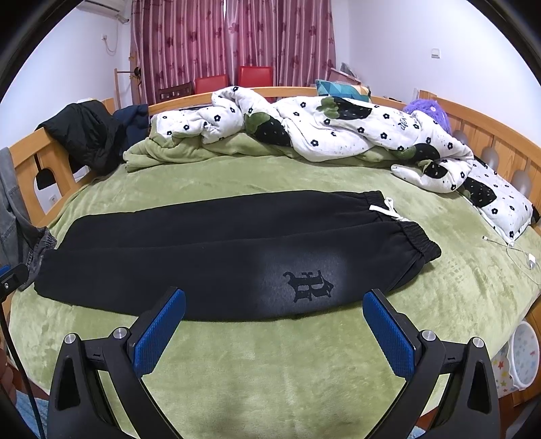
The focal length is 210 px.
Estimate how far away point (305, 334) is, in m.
0.258
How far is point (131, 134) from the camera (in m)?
0.814
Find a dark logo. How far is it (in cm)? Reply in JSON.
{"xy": [308, 282], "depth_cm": 30.3}
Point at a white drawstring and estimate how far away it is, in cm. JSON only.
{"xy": [389, 211], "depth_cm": 41.6}
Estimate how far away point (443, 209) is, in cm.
49.0
